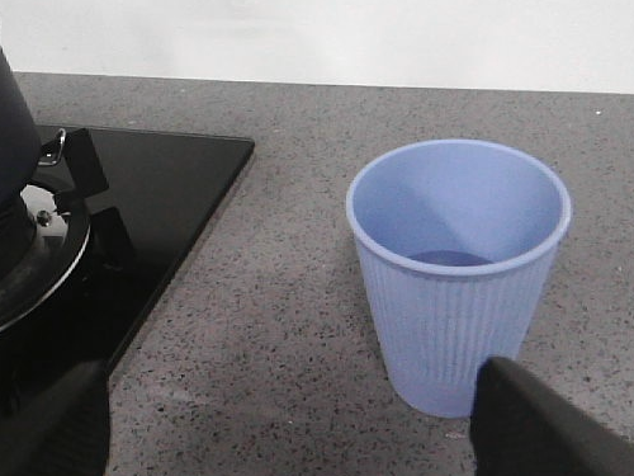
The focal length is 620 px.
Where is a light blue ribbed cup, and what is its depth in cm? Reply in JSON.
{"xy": [460, 220], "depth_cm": 27.1}
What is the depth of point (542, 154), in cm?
43.2
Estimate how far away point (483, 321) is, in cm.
22.3
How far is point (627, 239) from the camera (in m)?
0.36
